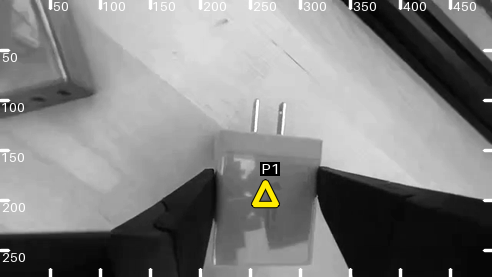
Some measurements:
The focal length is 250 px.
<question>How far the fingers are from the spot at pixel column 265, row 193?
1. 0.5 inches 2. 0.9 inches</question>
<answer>1. 0.5 inches</answer>
